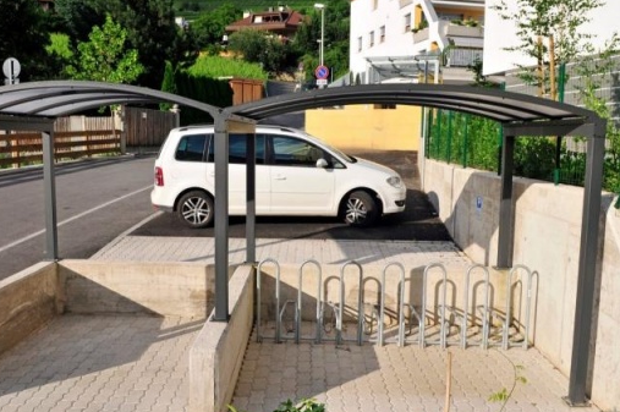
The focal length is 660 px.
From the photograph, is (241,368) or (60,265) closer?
(241,368)

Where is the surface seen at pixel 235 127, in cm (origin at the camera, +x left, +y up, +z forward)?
(67, 70, 586)

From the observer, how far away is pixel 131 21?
46.8 m

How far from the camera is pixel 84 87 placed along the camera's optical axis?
208 inches

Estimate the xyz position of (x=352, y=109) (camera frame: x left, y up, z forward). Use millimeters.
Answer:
(-1675, 3793, 25920)

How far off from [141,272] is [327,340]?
225 centimetres

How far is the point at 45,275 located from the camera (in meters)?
7.09

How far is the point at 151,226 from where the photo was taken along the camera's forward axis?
12.1 meters

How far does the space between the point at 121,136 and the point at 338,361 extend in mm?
29200

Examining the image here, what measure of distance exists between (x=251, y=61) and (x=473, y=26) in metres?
48.1

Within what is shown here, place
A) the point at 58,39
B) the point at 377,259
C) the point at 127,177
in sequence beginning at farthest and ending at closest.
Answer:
the point at 58,39, the point at 127,177, the point at 377,259

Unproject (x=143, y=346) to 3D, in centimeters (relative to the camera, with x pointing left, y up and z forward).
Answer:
(164, -139, 647)

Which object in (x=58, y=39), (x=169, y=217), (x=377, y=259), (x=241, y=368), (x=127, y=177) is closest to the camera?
(x=241, y=368)

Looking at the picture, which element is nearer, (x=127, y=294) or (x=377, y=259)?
(x=127, y=294)

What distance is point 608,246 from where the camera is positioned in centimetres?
515

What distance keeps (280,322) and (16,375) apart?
2.62 meters

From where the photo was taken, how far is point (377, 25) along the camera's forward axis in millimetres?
44726

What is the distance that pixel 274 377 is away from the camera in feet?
19.2

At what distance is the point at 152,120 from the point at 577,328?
116ft

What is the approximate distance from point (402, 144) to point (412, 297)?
56.6 ft

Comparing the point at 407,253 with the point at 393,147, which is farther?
the point at 393,147

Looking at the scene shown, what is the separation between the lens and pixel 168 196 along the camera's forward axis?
11599 millimetres

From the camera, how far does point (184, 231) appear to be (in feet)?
38.1
